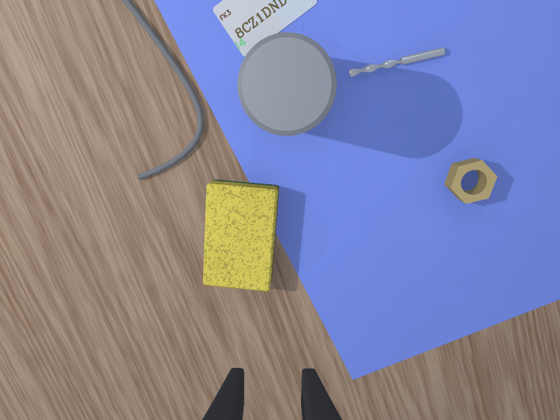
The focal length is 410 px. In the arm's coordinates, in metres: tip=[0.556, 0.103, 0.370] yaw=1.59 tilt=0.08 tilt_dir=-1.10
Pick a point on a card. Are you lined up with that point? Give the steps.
Card: at (257, 19)
Where the gripper would land: (296, 192)
Error right in the picture ≈ -0.042 m
Error up in the picture ≈ 0.168 m
Picture right, in the arm's axes = (cos(yaw), sin(yaw)) = (cos(1.59), sin(1.59)) = (-0.019, 1.000)
Picture up, in the arm's axes = (-sin(yaw), cos(yaw)) = (-1.000, -0.019)
Move = error right × picture right + error up × picture up = -0.042 × (-0.019, 1.000) + 0.168 × (-1.000, -0.019) = (-0.167, -0.045) m
Goal = tip + move = (0.556, 0.103) + (-0.167, -0.045) = (0.389, 0.058) m
Distance to move = √((-0.167)² + (-0.045)²) = 0.173 m
Lined up (within 0.02 m)? 0.173 ≥ 0.02, so no
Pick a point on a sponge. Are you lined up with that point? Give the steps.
Sponge: at (239, 234)
Where the gripper would land: (296, 192)
Error right in the picture ≈ -0.056 m
Error up in the picture ≈ -0.039 m
Picture right, in the arm's axes = (cos(yaw), sin(yaw)) = (cos(1.59), sin(1.59)) = (-0.019, 1.000)
Picture up, in the arm's axes = (-sin(yaw), cos(yaw)) = (-1.000, -0.019)
Move = error right × picture right + error up × picture up = -0.056 × (-0.019, 1.000) + (-0.039) × (-1.000, -0.019) = (0.040, -0.055) m
Goal = tip + move = (0.556, 0.103) + (0.040, -0.055) = (0.596, 0.048) m
Distance to move = √(0.040² + (-0.055)²) = 0.068 m
Lined up (within 0.02 m)? 0.068 ≥ 0.02, so no
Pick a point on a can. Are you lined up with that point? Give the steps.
Can: at (287, 84)
Where the gripper would land: (296, 192)
Error right in the picture ≈ -0.007 m
Error up in the picture ≈ 0.103 m
Picture right, in the arm's axes = (cos(yaw), sin(yaw)) = (cos(1.59), sin(1.59)) = (-0.019, 1.000)
Picture up, in the arm's axes = (-sin(yaw), cos(yaw)) = (-1.000, -0.019)
Move = error right × picture right + error up × picture up = -0.007 × (-0.019, 1.000) + 0.103 × (-1.000, -0.019) = (-0.103, -0.009) m
Goal = tip + move = (0.556, 0.103) + (-0.103, -0.009) = (0.453, 0.094) m
Distance to move = √((-0.103)² + (-0.009)²) = 0.103 m
Lined up (within 0.02 m)? 0.103 ≥ 0.02, so no
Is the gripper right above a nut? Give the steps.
Nut: at (480, 187)
Where the gripper would land: (296, 192)
Error right in the picture ≈ 0.182 m
Error up in the picture ≈ 0.014 m
Picture right, in the arm's axes = (cos(yaw), sin(yaw)) = (cos(1.59), sin(1.59)) = (-0.019, 1.000)
Picture up, in the arm's axes = (-sin(yaw), cos(yaw)) = (-1.000, -0.019)
Move = error right × picture right + error up × picture up = 0.182 × (-0.019, 1.000) + 0.014 × (-1.000, -0.019) = (-0.017, 0.182) m
Goal = tip + move = (0.556, 0.103) + (-0.017, 0.182) = (0.539, 0.285) m
Distance to move = √((-0.017)² + 0.182²) = 0.183 m
Lined up (within 0.02 m)? 0.183 ≥ 0.02, so no
